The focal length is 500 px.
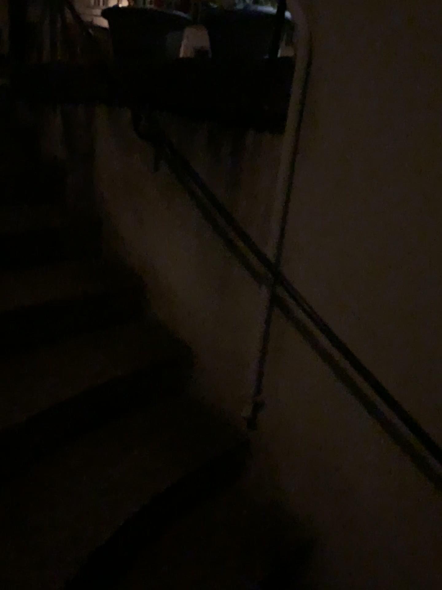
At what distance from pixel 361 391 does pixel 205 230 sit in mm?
745

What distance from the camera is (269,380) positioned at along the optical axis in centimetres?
159

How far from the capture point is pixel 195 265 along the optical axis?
1.77 meters

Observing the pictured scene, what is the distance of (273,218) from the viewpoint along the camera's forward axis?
146 cm

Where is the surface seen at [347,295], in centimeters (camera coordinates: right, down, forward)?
(34, 2, 133)

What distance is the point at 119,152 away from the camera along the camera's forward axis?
2.00m

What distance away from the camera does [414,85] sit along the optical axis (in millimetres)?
1105

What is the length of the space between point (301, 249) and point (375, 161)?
0.32 metres

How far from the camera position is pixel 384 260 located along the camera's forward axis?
1225mm

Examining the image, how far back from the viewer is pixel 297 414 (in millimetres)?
1530

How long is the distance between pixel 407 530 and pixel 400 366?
44cm

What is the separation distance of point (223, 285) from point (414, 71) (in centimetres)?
86

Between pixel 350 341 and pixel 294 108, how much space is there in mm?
647

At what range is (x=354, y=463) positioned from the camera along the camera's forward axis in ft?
4.57

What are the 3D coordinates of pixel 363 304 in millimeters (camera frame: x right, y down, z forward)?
(375, 41, 1292)

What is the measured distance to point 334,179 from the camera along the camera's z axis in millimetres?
1296

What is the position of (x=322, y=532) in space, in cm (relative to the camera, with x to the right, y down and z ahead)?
(31, 75, 152)
